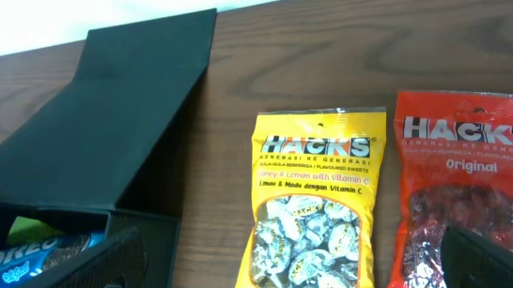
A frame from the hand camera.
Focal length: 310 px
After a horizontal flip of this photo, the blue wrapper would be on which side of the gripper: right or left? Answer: right
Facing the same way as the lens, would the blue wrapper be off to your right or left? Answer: left
